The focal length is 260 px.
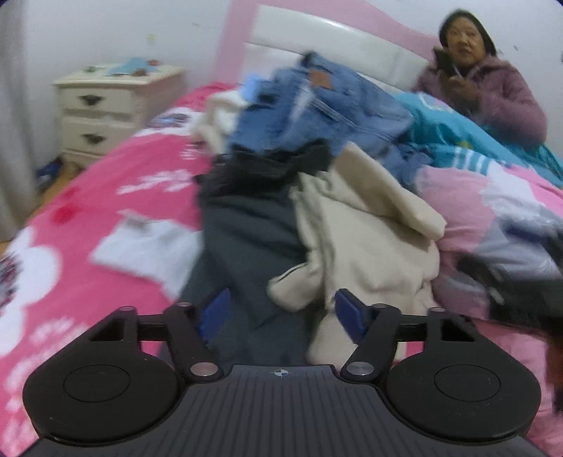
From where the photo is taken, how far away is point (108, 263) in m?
0.293

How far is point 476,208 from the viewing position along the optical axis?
329 mm

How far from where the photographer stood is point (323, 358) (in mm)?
245

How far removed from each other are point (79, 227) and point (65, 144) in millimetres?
985

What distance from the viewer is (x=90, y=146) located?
2.903ft

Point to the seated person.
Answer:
(493, 95)

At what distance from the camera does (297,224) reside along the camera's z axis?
322 millimetres

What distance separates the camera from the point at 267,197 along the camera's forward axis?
1.100 ft

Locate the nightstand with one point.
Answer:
(109, 105)

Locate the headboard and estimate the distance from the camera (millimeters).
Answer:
(338, 39), 870 millimeters

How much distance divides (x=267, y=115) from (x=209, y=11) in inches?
35.86

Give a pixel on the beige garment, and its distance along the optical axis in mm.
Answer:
[366,246], 295 mm

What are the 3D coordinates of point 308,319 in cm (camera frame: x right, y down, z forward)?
(3.0, 10.2, 29.3)

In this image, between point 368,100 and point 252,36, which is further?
point 252,36

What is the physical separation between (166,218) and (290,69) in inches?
14.76

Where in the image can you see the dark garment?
(246, 239)

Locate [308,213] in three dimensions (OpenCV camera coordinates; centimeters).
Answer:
(3.2, -2.1, 32.5)

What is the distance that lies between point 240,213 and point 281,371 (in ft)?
0.916

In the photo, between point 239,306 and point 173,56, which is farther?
point 173,56

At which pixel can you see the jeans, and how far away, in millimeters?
(327,102), 407 millimeters

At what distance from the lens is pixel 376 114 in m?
0.438

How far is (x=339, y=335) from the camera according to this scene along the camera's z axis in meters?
0.250

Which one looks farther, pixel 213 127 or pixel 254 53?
pixel 254 53
